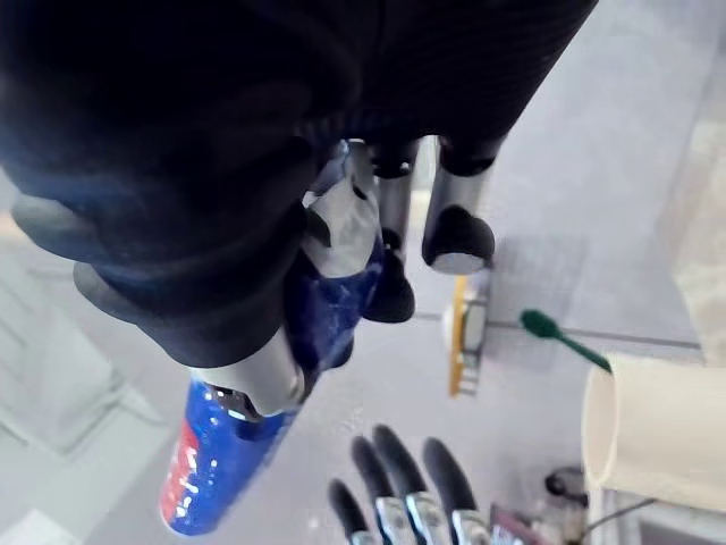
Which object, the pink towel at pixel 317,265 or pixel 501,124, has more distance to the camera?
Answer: No pink towel in view.
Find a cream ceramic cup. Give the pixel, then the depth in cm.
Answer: 653,438, 19.4 cm
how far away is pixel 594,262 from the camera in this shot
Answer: 55.4 cm.
